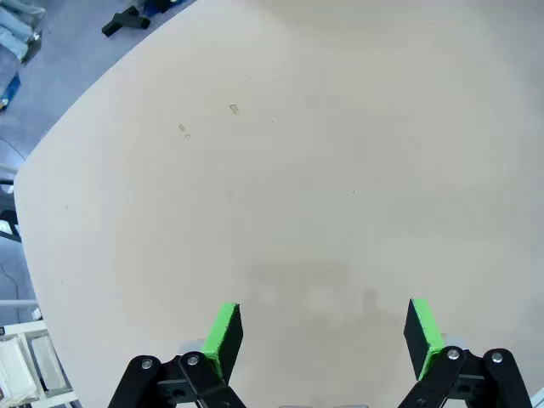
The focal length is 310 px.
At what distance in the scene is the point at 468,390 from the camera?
2.92 inches

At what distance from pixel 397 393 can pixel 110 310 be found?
0.298 m

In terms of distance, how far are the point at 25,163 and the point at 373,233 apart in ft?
1.669

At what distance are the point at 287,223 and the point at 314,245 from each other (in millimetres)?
29

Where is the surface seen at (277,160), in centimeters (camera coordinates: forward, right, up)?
(26.6, 0.6, 4.2)

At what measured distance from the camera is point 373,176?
242mm

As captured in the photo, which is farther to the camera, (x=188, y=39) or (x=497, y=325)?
(x=188, y=39)

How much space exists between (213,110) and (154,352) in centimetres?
25.2

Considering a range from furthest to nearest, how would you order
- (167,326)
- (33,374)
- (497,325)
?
(33,374) > (167,326) > (497,325)

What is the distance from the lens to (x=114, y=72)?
34.8 centimetres

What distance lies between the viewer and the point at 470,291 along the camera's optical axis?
0.678 ft

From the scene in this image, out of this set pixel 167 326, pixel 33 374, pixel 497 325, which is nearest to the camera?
pixel 497 325

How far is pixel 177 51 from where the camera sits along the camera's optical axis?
32.1cm

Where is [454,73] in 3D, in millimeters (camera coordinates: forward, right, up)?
(233, 173, 126)

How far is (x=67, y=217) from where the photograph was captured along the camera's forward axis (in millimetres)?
331

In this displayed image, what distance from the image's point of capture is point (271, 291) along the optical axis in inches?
9.88

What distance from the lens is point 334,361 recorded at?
0.228 meters

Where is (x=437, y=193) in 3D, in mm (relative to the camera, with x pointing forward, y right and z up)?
(226, 137, 12)

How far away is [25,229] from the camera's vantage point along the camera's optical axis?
35.7 centimetres

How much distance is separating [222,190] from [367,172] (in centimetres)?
12.9

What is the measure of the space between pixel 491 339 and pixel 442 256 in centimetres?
9.0

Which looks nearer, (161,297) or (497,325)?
(497,325)

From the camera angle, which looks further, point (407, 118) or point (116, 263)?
point (116, 263)
